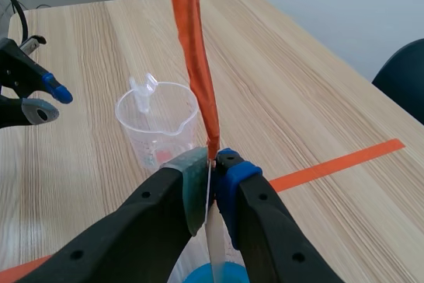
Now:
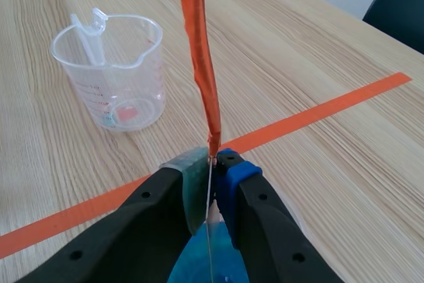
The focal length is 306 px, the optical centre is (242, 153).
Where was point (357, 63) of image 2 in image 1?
[360, 126]
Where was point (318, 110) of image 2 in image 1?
[320, 168]
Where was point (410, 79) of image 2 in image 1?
[403, 146]
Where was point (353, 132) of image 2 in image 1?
[346, 191]
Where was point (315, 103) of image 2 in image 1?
[318, 162]
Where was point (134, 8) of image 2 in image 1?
[175, 55]
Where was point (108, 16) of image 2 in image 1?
[158, 82]
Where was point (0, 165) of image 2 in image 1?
[65, 191]
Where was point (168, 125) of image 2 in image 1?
hidden
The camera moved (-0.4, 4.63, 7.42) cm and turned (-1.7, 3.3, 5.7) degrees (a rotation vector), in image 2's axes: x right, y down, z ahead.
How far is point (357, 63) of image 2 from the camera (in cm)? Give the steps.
Match in image 1: (360, 126)
Lens distortion: small
Corrected for the turn = (360, 126) rotated by (1.7, -3.3, -5.7) degrees = (337, 107)
Shift in y = 107 − 63 = 44 px
Pixels from centre = 107 − 153 = -46 px
Depth = (focal length × move down − pixels from centre × move ahead) ÷ shift = (306 × 4.63 − (-46) × 7.42) ÷ 44 = (1416.78 − (-341.32)) ÷ 44 = 1758.1 ÷ 44 = 40.0 cm
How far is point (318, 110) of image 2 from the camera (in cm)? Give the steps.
Match in image 1: (320, 168)
Lens distortion: small
Corrected for the turn = (320, 168) rotated by (1.7, -3.3, -5.7) degrees = (302, 152)
Shift in y = 152 − 110 = 42 px
Pixels from centre = 152 − 153 = -1 px
Depth = (focal length × move down − pixels from centre × move ahead) ÷ shift = (306 × 4.63 − (-1) × 7.42) ÷ 42 = (1416.78 − (-7.42)) ÷ 42 = 1424.2 ÷ 42 = 33.9 cm
